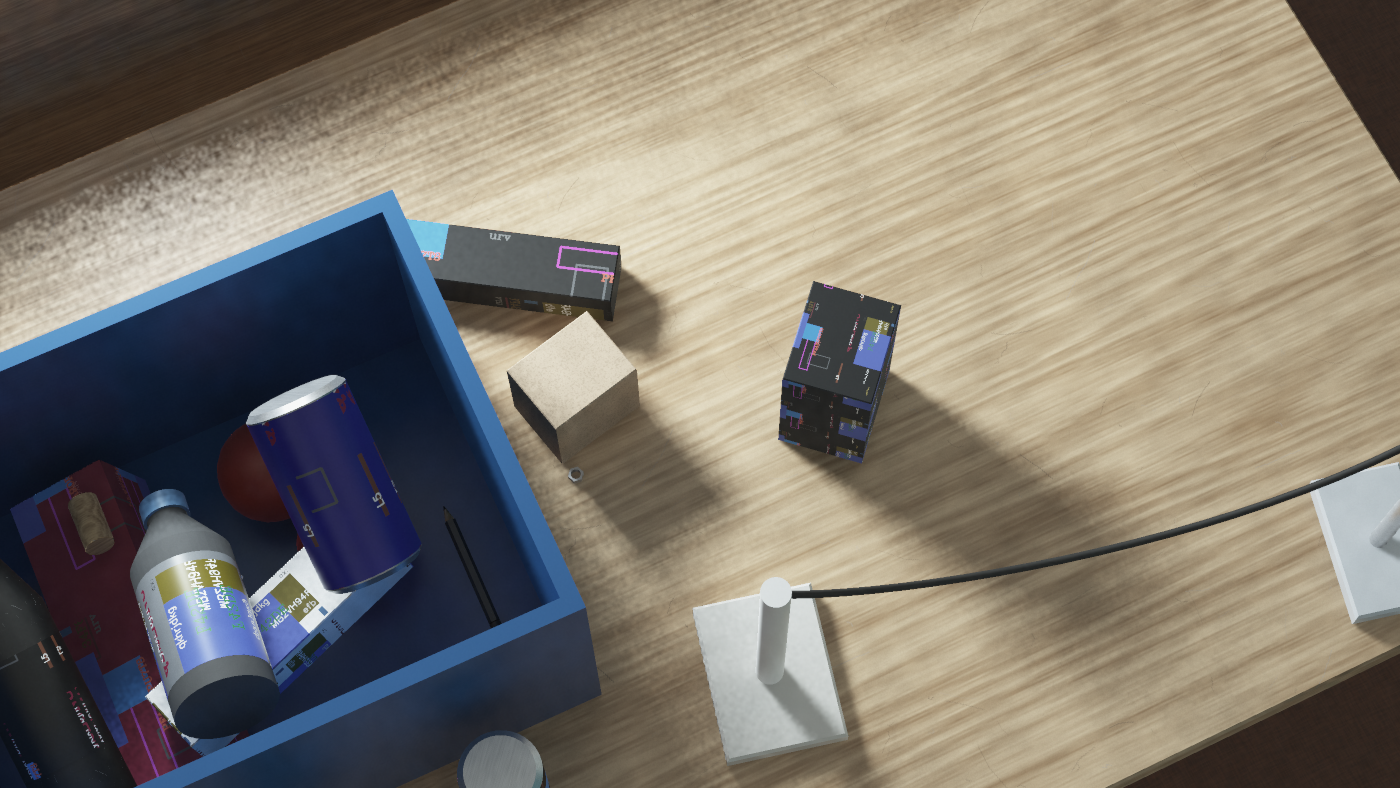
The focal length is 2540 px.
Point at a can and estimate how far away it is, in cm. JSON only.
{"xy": [334, 484], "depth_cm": 152.9}
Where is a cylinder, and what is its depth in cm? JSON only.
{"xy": [91, 523], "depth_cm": 164.2}
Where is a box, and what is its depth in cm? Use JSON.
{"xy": [574, 387], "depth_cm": 170.6}
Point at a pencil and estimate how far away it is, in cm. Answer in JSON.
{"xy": [471, 570], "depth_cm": 172.8}
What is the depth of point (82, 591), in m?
1.66
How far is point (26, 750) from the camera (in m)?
1.56
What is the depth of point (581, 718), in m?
1.70
